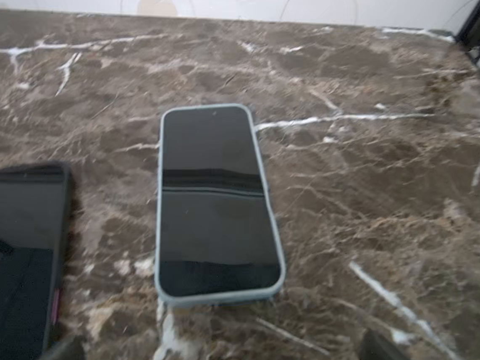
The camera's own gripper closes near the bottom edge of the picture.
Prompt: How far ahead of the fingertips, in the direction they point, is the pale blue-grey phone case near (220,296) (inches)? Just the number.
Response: 1.9

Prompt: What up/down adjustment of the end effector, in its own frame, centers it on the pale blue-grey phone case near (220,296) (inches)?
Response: down by 1.1

